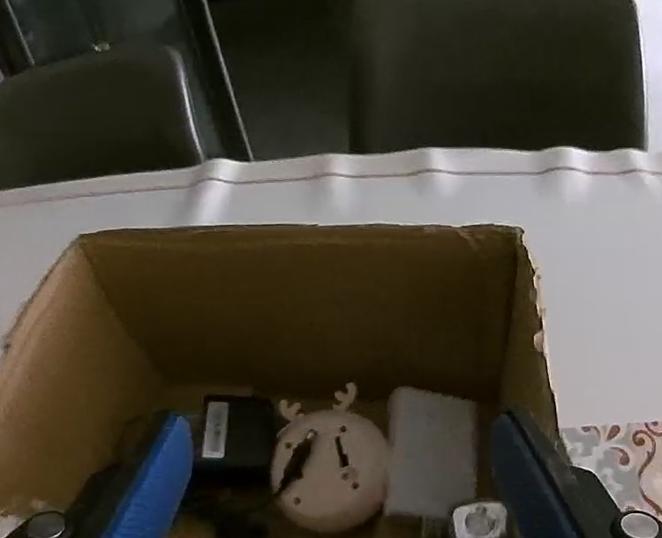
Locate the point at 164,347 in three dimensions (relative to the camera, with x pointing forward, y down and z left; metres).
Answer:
(0.329, 0.049, 0.104)

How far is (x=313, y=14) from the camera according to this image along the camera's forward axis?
2.716 m

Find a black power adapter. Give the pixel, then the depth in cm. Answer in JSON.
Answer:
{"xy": [230, 434], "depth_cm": 30.0}

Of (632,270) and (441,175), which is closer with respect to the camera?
(632,270)

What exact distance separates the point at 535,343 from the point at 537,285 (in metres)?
0.026

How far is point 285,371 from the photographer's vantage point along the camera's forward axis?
1.066 ft

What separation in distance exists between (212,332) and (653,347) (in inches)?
11.67

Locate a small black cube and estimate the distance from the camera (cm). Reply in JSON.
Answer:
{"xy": [480, 535], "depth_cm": 20.1}

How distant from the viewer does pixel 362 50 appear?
0.651 meters

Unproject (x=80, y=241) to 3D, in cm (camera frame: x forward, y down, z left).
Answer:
(27.2, -1.5, 13.5)

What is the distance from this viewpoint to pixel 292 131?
1910mm

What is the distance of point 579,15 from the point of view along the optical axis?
559mm

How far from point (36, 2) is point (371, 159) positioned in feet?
4.806

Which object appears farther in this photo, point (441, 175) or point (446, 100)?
point (446, 100)

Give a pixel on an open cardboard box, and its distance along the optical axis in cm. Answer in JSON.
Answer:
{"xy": [296, 287], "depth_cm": 26.6}

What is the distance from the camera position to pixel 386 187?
0.500 meters

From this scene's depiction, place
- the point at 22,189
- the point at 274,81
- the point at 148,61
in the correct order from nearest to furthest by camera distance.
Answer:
the point at 148,61
the point at 22,189
the point at 274,81

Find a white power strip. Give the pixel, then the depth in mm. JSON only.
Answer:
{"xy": [430, 448], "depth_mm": 276}

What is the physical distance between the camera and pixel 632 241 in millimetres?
402

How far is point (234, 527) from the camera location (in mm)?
281

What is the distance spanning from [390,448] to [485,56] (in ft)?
1.680
